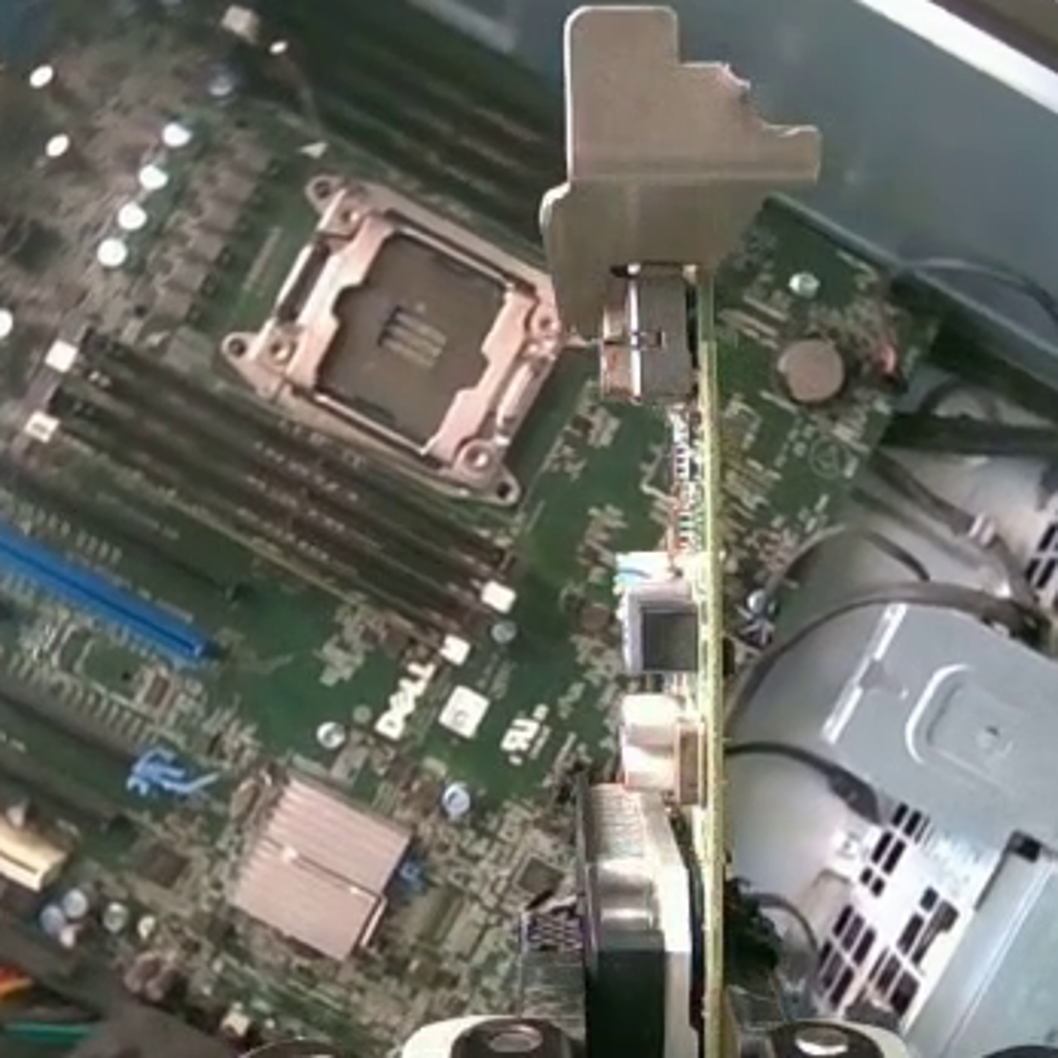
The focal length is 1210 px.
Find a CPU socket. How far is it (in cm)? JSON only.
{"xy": [413, 339], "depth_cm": 37.3}
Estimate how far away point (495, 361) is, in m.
0.371
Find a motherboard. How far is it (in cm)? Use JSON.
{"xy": [187, 644], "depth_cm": 36.6}
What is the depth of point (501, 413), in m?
0.372
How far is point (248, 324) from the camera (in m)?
0.372
